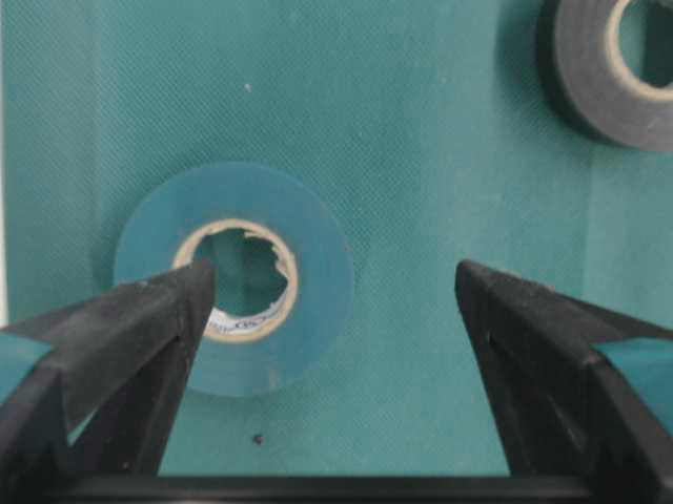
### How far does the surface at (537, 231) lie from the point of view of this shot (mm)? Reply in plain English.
The surface at (537, 231) lies at roughly 216 mm from the camera.

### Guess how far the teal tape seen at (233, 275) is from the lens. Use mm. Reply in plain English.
Relative to the camera, the teal tape seen at (233, 275) sits at a depth of 216 mm.

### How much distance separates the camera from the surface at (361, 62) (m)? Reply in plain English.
The camera is separated from the surface at (361, 62) by 0.208 m.

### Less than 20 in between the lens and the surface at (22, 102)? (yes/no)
Yes.

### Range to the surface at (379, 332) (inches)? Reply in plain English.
The surface at (379, 332) appears at a camera distance of 8.6 in.

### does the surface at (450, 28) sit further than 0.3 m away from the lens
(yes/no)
No.

